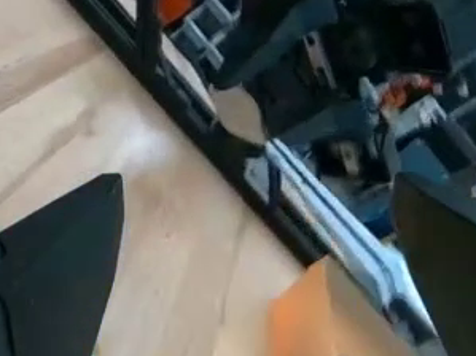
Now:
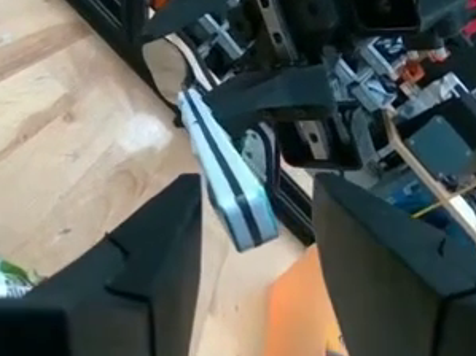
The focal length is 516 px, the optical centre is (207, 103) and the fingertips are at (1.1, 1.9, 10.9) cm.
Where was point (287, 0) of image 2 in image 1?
[329, 40]
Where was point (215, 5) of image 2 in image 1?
[277, 52]
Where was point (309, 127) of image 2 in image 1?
[345, 145]
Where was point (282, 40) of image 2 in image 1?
[325, 74]
